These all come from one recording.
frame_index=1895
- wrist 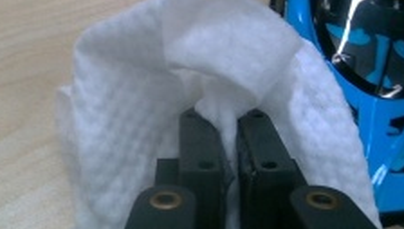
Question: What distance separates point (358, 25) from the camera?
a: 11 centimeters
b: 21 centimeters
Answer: a

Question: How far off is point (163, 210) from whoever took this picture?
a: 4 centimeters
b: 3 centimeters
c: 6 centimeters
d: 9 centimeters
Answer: c

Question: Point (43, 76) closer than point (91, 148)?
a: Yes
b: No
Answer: b

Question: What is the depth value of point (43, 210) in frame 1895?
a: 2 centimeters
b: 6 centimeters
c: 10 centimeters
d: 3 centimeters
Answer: c

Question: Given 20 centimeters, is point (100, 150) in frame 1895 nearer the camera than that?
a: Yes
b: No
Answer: a

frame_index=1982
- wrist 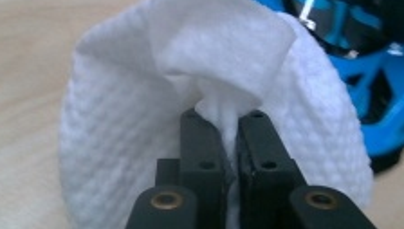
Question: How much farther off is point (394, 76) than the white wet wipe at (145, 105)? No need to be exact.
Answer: 3 centimeters

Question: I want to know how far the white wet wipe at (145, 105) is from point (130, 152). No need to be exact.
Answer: 1 centimeter

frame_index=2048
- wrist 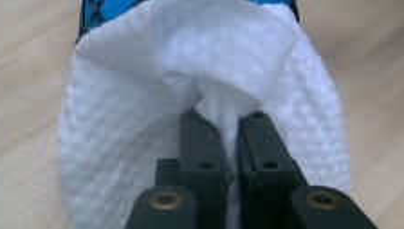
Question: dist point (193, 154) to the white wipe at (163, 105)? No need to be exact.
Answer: 2 centimeters

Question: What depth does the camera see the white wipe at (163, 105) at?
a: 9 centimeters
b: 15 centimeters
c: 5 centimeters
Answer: a

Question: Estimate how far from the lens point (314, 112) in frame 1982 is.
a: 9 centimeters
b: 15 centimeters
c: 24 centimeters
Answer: a

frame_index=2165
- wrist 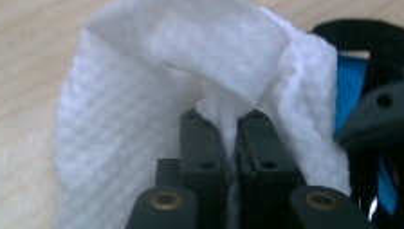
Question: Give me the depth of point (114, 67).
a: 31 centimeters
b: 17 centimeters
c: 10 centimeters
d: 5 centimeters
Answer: c

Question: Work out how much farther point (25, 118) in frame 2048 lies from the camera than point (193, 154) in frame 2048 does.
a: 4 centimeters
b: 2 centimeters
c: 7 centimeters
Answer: a

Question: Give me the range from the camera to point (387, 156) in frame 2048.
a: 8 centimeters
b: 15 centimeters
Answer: b

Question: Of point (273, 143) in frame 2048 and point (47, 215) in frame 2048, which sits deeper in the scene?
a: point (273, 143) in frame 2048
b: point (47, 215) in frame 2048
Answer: b

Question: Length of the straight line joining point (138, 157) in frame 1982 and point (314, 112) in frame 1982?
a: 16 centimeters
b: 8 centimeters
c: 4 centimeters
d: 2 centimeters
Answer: c

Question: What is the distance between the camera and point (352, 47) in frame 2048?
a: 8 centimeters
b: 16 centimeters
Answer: b

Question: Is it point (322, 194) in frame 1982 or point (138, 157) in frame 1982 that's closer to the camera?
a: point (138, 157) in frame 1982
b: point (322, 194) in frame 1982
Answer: b

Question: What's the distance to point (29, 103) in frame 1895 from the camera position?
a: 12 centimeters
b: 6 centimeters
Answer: a

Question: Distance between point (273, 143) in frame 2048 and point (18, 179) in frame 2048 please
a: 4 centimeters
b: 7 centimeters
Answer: b

